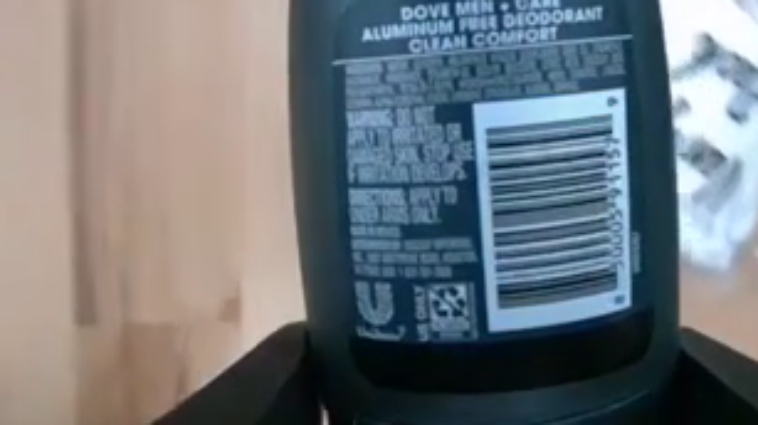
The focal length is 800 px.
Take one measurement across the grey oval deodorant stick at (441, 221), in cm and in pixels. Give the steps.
True size ~ 4.0 cm
Edges: (297, 226), (675, 215)
Size in pixels = sqrt((675 - 297)**2 + (226 - 215)**2) = 378 px
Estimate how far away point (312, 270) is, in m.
0.086
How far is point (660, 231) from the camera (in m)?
0.083
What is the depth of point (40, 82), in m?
0.215
